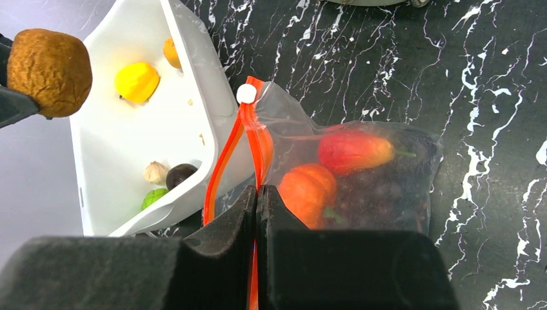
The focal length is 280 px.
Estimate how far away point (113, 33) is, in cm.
56.0
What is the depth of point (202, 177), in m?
0.338
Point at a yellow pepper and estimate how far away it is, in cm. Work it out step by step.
Location: (137, 77)
Edge pixels: (123, 97), (150, 65)
Size in pixels = √((150 - 123)² + (97 - 65)²) = 42 px
Actual size ≈ 9.4 cm
Distance = focal length · actual size / size in pixels = 280 · 9.4 / 42 = 62.7 cm
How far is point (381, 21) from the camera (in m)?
0.397
